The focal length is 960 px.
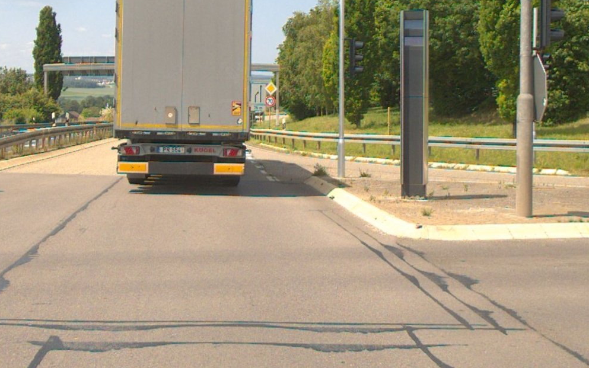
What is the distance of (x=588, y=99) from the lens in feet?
134

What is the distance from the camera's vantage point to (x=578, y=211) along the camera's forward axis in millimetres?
14287

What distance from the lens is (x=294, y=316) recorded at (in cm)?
746

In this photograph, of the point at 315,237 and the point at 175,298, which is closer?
the point at 175,298

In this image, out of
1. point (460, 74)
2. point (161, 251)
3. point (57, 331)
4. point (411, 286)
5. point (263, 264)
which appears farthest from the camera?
point (460, 74)

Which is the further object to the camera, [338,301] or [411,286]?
[411,286]

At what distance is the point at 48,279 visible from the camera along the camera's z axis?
8653 millimetres

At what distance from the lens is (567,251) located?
457 inches

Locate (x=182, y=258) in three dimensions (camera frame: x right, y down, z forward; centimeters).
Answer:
(-117, 74, 1007)

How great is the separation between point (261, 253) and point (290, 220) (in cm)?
345

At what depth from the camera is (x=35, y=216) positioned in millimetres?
13601

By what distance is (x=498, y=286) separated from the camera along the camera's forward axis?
899 centimetres

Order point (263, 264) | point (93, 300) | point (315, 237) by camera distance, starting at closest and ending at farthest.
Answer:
point (93, 300)
point (263, 264)
point (315, 237)

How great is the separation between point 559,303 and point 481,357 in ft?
7.40

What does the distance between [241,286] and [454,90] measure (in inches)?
1938

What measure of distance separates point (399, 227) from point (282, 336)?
6033mm

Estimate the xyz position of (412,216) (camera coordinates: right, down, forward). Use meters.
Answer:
(1.61, 0.41, 13.43)

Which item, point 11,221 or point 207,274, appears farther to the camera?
point 11,221

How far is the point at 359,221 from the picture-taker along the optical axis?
1405 cm

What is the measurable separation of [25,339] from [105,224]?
6374 millimetres

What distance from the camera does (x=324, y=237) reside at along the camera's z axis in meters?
12.1

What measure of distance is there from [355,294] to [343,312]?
82 cm

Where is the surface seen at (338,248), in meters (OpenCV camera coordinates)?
(0.49, 0.69, 11.07)
